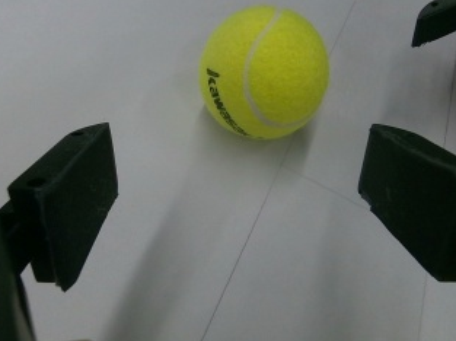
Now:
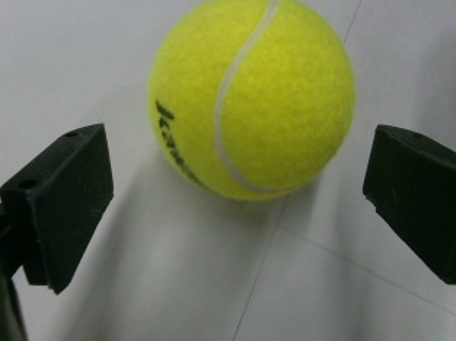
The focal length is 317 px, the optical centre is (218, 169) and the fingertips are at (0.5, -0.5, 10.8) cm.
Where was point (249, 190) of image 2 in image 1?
[263, 121]
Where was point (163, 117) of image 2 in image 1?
[212, 76]
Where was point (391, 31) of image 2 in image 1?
[368, 42]
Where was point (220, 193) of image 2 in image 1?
[243, 125]
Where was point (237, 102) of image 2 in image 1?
[257, 62]
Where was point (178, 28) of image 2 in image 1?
[221, 26]
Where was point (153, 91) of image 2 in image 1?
[205, 62]
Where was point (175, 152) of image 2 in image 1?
[217, 99]
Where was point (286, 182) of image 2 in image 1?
[286, 117]
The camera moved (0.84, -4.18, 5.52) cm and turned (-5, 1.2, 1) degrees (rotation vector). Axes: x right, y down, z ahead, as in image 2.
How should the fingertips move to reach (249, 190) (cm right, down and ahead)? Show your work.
Same point in image 1: (263, 121)
Lens distortion: small
Corrected for the turn = (263, 121) rotated by (5, -1.2, -1) degrees = (256, 92)
Disparity in y = 92 - 190 = -98 px
Pixels from centre = 92 - 169 = -77 px
Depth = (focal length * move down - pixels from centre * move ahead) / disparity = (317 * (-4.18) - (-77) * 5.52) / (-98) = (-1325.06 - (-425.04)) / (-98) = -900.02 / (-98) = 9.2 cm
Right of the camera = (x - centre x) * depth / focal length = (249 - 218) * 9.2 / 317 = 0.9 cm
Down from the camera = (y - centre y) * depth / focal length = (190 - 169) * 9.2 / 317 = 0.6 cm
Offset = (right, down, depth) - fingertips = (0.9, 0.6, 9.2) - (0.5, -0.5, 10.8) = (0.4, 1.1, -1.6) cm
Between the fingers? yes
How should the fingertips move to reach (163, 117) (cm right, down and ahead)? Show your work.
Same point in image 1: (212, 76)
Lens distortion: small
Corrected for the turn = (212, 76) rotated by (5, -1.2, -1) degrees = (203, 45)
Disparity in y = 45 - 117 = -72 px
Pixels from centre = 45 - 169 = -124 px
Depth = (focal length * move down - pixels from centre * move ahead) / disparity = (317 * (-4.18) - (-124) * 5.52) / (-72) = (-1325.06 - (-684.48)) / (-72) = -640.58 / (-72) = 8.9 cm
Right of the camera = (x - centre x) * depth / focal length = (163 - 218) * 8.9 / 317 = -1.5 cm
Down from the camera = (y - centre y) * depth / focal length = (117 - 169) * 8.9 / 317 = -1.5 cm
Offset = (right, down, depth) - fingertips = (-1.5, -1.5, 8.9) - (0.5, -0.5, 10.8) = (-2.0, -1.0, -1.9) cm
Between the fingers? maybe
